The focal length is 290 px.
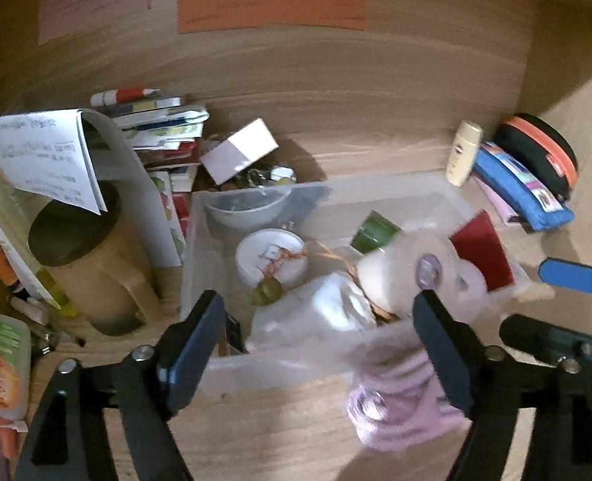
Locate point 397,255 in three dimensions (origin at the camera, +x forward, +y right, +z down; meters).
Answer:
(0.186, 0.067, 0.010)

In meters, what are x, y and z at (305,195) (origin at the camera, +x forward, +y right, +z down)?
(0.285, 0.009, -0.044)

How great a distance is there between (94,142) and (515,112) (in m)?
0.589

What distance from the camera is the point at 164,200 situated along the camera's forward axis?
24.1cm

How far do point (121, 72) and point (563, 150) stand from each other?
0.572 meters

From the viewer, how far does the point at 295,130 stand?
1.164 ft

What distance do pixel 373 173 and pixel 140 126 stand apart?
34.2 centimetres

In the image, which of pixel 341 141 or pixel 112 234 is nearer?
pixel 112 234

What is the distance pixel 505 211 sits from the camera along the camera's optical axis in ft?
1.095

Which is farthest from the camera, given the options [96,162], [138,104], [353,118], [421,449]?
[353,118]

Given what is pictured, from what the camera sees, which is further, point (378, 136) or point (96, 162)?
point (378, 136)

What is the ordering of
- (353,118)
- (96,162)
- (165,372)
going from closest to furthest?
1. (165,372)
2. (96,162)
3. (353,118)

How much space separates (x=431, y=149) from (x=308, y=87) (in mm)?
241

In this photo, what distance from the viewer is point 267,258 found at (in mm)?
254

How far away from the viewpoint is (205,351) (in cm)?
9.3

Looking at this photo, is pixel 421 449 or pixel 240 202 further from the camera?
pixel 240 202

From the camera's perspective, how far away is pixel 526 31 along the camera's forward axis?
279 mm

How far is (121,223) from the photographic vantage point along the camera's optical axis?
0.610 ft

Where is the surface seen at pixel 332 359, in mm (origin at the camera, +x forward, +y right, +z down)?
(173, 22, 76)

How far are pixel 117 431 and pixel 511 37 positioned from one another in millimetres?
712

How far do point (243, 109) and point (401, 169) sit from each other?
27.0cm

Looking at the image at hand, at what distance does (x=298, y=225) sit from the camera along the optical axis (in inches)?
11.99

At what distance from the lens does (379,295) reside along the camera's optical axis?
19.0 cm
